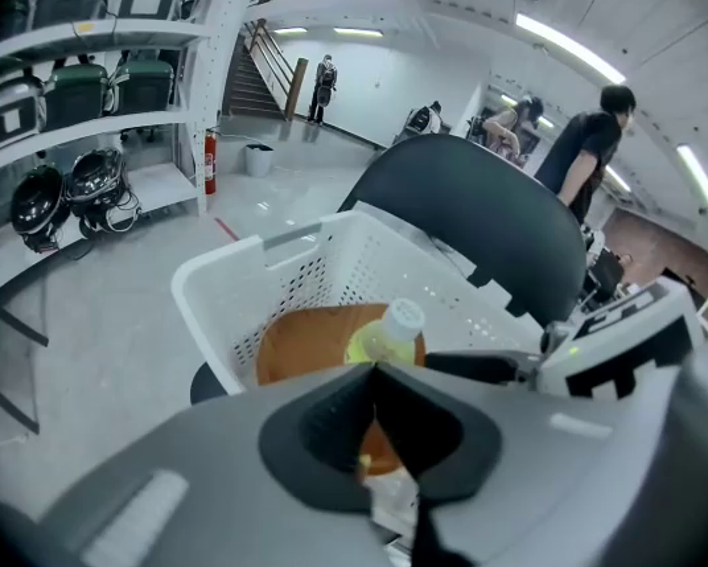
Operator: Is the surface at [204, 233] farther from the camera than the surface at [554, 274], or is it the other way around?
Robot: The surface at [204, 233].
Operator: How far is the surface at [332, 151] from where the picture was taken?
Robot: 233.9 cm.
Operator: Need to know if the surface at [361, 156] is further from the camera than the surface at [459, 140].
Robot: Yes.
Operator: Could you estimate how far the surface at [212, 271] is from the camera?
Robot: 14.8 cm.
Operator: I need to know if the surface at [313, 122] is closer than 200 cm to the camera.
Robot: No.
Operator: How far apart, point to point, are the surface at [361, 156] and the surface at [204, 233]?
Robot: 282.5 cm.
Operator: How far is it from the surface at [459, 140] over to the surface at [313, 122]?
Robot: 468.0 cm.
